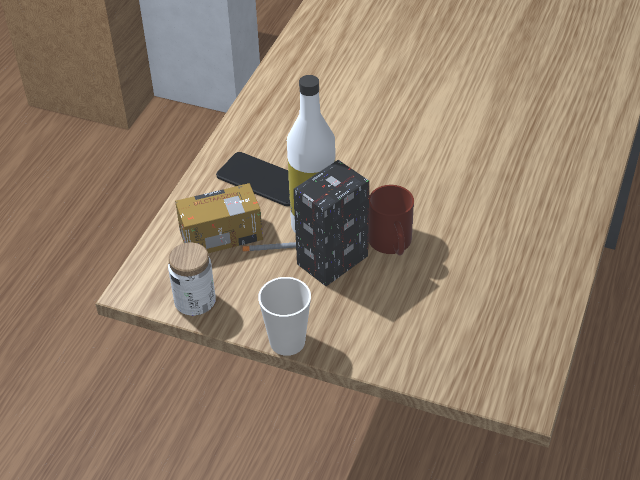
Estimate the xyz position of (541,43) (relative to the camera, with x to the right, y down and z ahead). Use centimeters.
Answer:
(44.3, -39.3, 220.4)

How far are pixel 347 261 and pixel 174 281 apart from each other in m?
0.282

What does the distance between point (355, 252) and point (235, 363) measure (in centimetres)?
93.9

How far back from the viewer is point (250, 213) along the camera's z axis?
1783 mm

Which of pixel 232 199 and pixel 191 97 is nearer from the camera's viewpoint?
pixel 232 199

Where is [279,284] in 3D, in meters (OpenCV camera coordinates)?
(-0.060, 0.066, 1.640)

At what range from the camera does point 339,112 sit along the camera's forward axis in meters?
2.065

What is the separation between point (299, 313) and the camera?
1588 mm

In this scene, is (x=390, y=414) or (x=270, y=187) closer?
(x=270, y=187)

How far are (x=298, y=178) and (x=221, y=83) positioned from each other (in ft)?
5.002

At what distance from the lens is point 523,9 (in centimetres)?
228.8

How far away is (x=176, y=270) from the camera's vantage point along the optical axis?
165.3cm

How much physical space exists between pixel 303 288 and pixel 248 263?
197mm

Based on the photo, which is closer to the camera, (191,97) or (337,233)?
(337,233)

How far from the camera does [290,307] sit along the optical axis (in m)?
1.670

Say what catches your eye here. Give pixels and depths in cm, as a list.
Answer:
- pen (269, 246): 181.4 cm

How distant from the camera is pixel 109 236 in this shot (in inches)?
115.48

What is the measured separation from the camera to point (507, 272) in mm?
1775
